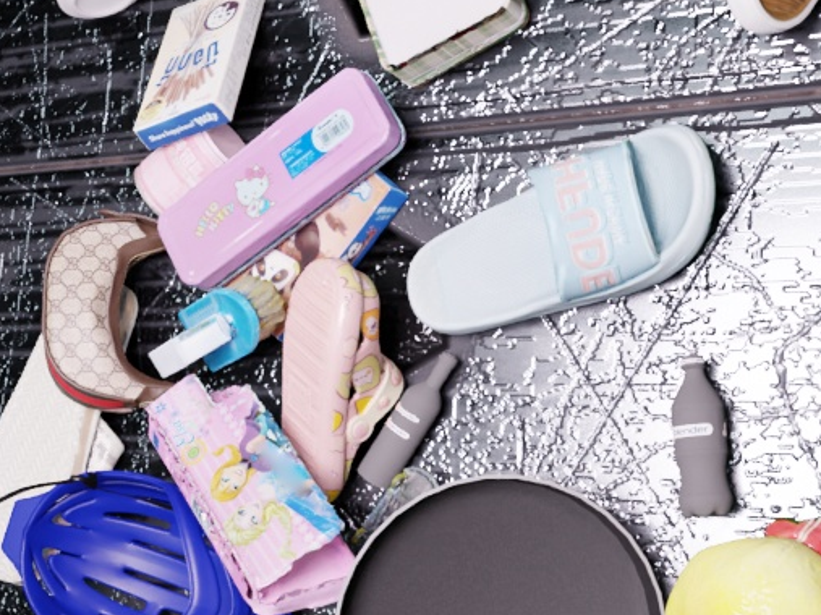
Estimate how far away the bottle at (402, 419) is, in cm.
111.5
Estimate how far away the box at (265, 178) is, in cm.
114.8
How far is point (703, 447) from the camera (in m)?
0.986
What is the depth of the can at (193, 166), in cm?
121.3
